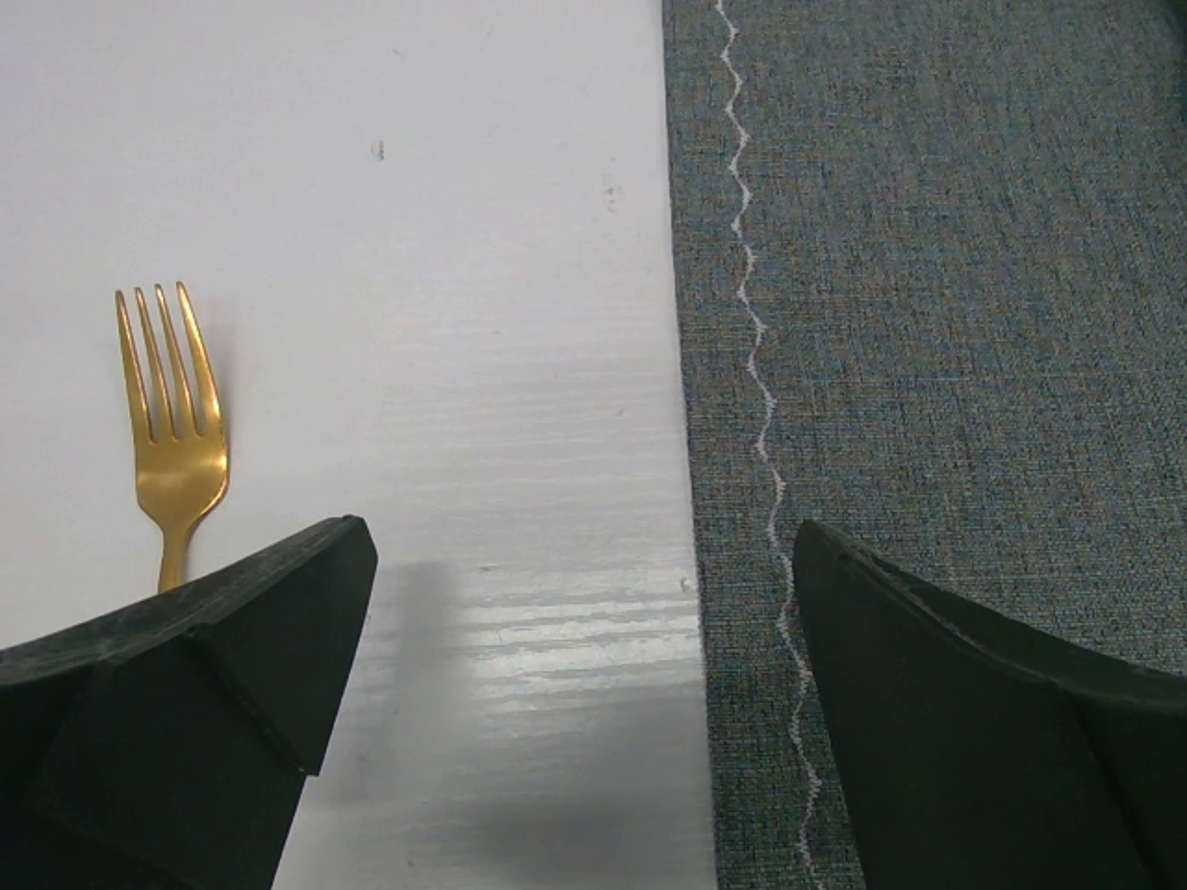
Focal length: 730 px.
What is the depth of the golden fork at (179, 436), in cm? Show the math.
Physical size: about 2.5 cm
Opposite edges: (134, 441), (225, 431)
Size in the image = sqrt((225 - 134)^2 + (441 - 431)^2) = 92 px
Depth = focal length * physical size / size in the image = 730 * 2.5 / 92 = 19.8 cm
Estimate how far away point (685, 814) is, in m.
0.166
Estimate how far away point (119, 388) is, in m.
0.208
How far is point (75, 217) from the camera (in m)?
0.230
